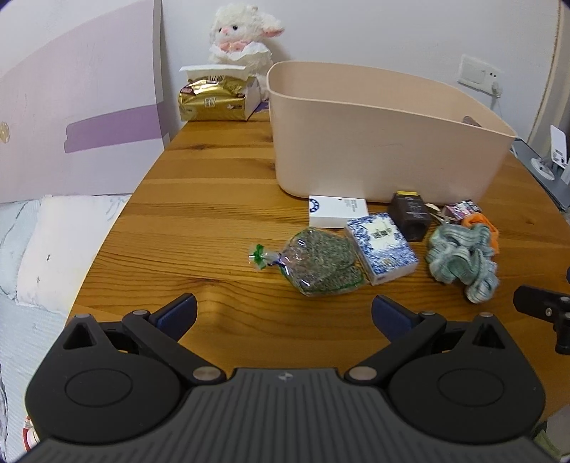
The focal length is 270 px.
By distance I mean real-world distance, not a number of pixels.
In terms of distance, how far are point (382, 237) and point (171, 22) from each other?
67.6cm

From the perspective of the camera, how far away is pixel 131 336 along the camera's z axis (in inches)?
3.02

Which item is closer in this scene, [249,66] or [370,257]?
[370,257]

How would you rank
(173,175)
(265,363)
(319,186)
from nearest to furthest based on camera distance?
(265,363), (319,186), (173,175)

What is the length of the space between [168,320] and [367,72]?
15.78 inches

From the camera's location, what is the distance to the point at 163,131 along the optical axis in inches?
23.09

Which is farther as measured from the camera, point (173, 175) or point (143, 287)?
point (173, 175)

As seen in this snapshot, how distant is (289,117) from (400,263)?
0.15m

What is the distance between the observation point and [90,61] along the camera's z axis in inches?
17.17

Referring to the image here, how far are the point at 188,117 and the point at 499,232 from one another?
1.751 feet

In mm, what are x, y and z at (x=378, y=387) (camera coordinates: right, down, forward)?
(22, 38, 54)

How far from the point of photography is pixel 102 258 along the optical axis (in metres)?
0.23

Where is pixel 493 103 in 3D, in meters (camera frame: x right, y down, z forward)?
(0.632, -0.392, 0.552)

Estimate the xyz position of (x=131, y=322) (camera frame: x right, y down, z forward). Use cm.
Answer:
(-5.7, 3.3, 8.2)

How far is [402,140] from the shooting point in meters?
0.21

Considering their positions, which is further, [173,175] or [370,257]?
[173,175]

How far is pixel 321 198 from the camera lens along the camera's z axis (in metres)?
0.27

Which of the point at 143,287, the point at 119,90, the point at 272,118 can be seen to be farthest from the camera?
the point at 119,90

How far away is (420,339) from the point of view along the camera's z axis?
0.243ft

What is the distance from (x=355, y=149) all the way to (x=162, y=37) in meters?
0.61

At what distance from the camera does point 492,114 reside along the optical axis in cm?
24.9

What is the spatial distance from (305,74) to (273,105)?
0.566 ft

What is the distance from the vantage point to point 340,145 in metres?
0.22
